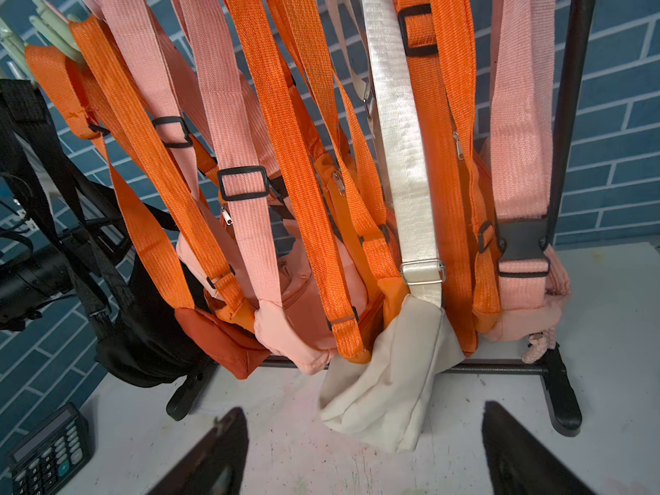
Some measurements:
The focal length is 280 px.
**Depth to the spot at pixel (450, 156), please. Give it in inches.**
8.7 inches

**Depth to the cream bag at (385, 385), please. Give it in inches.**
10.7 inches

**Depth to the spot at pixel (185, 122), please. Give it in inches.**
13.0 inches

**Depth to the spot at pixel (520, 446), please. Give it in inches.**
2.6 inches

**Depth to the spot at pixel (580, 408), please. Give it in inches.**
11.8 inches

**Depth to the spot at pixel (42, 358), please. Give it in inches.**
26.1 inches

